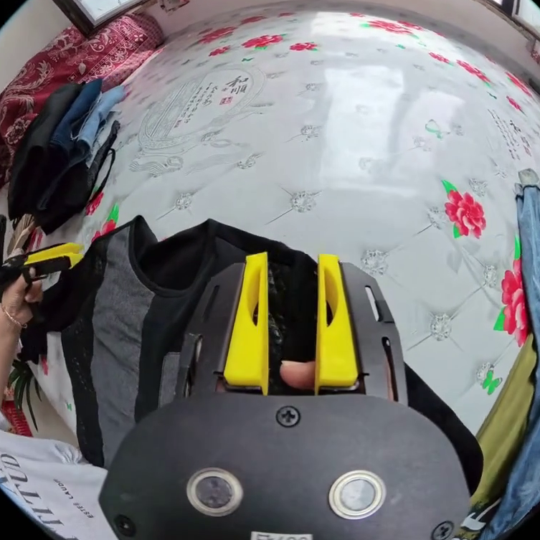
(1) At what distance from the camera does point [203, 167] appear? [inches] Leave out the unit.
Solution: 11.7
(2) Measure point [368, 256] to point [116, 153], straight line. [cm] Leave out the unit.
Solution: 63.6
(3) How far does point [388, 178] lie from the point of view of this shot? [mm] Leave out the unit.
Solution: 226
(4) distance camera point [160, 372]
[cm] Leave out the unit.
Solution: 23.5
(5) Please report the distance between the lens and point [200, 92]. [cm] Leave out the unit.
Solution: 36.6
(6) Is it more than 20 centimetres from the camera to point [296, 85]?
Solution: Yes
